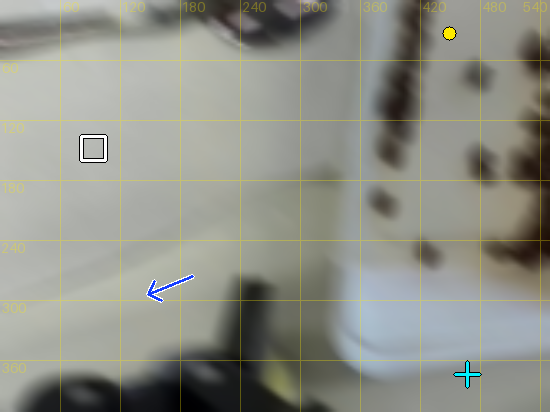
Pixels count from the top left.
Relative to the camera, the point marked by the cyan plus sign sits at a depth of 36.4 centimetres.
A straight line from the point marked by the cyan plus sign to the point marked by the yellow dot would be 18.7 centimetres long.
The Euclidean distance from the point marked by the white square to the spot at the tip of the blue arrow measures 7.2 centimetres.
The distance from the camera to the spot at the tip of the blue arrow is 31.7 centimetres.
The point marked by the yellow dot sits 27.9 centimetres from the camera.
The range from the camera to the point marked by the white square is 28.8 centimetres.
